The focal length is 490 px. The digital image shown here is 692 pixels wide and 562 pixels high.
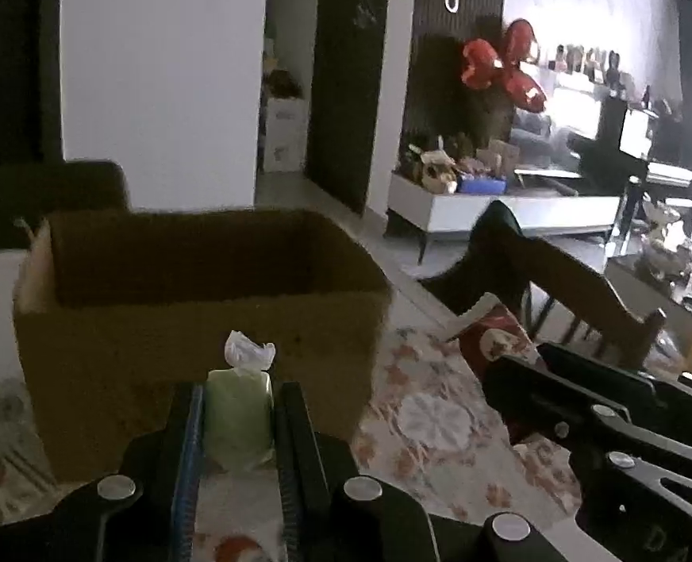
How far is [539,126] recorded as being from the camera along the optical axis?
2970 millimetres

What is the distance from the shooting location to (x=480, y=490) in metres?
0.358

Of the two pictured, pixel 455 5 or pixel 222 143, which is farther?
pixel 455 5

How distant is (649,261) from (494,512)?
6.403ft

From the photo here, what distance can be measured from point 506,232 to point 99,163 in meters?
0.640

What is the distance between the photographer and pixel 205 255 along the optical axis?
15.40 inches

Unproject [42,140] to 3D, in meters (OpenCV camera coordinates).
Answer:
(-0.829, -0.402, 1.128)

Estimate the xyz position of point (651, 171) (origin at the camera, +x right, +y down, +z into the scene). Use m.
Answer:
(2.403, -0.789, 3.152)

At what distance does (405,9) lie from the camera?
2.347 m

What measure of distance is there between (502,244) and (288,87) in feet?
10.684

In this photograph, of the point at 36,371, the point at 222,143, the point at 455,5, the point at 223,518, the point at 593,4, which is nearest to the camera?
the point at 36,371

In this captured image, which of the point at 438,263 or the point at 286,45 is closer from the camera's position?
the point at 438,263

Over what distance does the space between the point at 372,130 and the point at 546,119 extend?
1228 mm

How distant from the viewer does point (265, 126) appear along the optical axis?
3.448m

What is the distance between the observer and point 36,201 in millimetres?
601

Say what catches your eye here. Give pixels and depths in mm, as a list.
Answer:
- open cardboard box (197, 321): 258 mm
- pale green wrapped candy (238, 422): 113 mm

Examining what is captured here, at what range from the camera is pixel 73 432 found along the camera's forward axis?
266 millimetres

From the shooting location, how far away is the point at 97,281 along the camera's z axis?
36.3 centimetres
